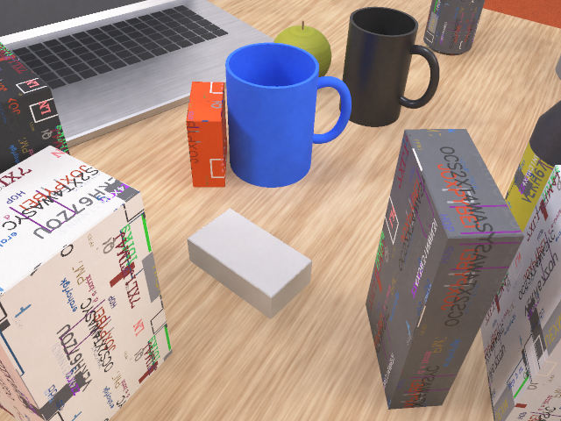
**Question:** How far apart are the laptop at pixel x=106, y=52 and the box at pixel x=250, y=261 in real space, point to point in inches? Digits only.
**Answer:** 16.0

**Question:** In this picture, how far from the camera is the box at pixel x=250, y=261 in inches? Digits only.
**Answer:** 16.6

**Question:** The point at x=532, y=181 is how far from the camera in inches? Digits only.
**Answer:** 16.3

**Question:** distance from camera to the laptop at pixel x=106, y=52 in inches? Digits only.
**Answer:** 27.0

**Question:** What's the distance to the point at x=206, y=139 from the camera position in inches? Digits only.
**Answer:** 19.1

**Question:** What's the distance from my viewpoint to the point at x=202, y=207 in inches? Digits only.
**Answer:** 19.9

